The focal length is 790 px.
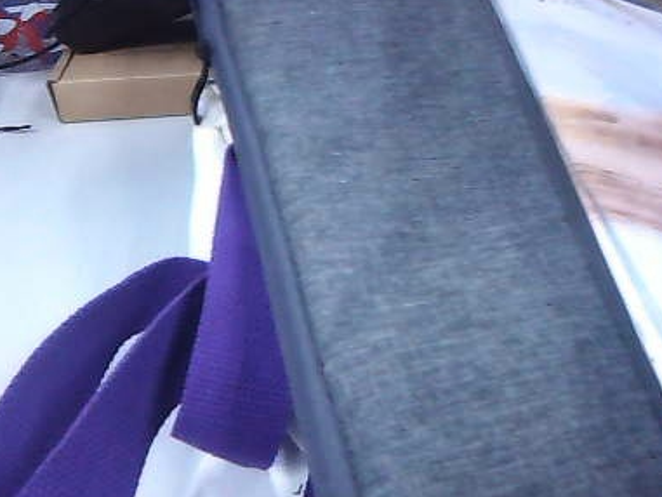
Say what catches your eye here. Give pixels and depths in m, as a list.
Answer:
- grey sleeve (440, 256): 0.209 m

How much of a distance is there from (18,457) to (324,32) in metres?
0.179

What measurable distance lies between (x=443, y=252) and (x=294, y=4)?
14.9cm

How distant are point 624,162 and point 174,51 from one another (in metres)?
0.340

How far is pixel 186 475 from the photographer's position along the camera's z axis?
267 millimetres

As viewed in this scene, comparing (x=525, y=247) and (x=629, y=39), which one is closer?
(x=525, y=247)

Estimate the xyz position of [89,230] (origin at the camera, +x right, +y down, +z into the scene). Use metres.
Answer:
(-0.118, -0.009, 0.394)

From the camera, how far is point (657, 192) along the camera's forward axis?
22.6 cm

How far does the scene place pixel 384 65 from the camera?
0.923ft

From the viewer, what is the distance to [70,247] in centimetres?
38.4

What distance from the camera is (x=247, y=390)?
0.222 m

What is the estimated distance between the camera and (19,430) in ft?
0.762

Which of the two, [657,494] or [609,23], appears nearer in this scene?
[657,494]

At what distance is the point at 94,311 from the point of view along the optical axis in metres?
0.266

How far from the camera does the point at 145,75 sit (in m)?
0.477

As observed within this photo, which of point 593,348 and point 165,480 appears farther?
point 165,480

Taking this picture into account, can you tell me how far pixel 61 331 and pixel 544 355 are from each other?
159 mm

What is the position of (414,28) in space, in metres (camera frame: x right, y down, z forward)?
(0.032, -0.084, 0.301)
